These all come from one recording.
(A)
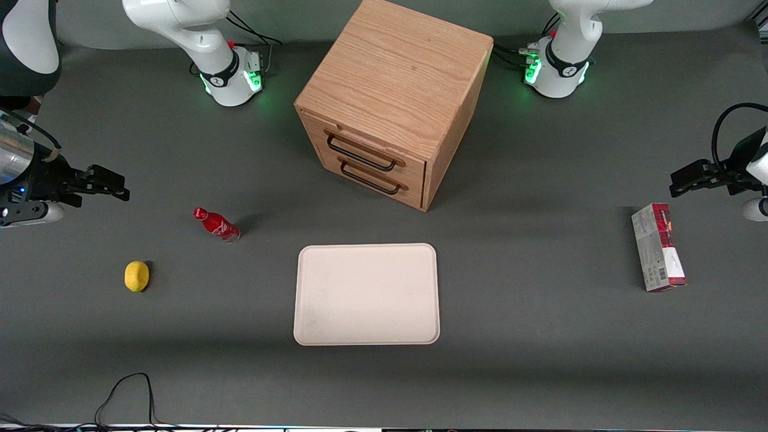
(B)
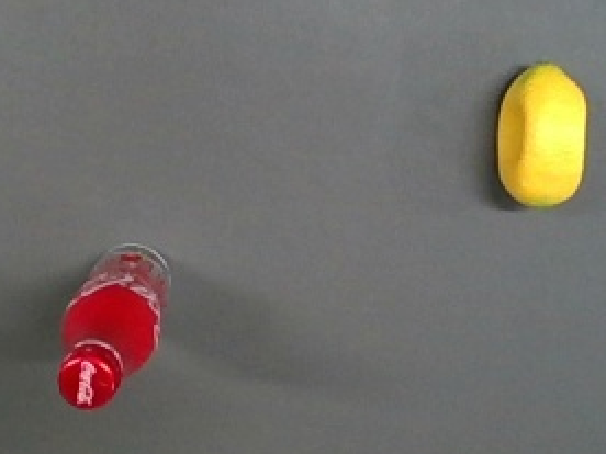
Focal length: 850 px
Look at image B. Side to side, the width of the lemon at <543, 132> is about 54 mm.
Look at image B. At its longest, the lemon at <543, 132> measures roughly 87 mm.
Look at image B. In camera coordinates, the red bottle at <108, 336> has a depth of 414 mm.
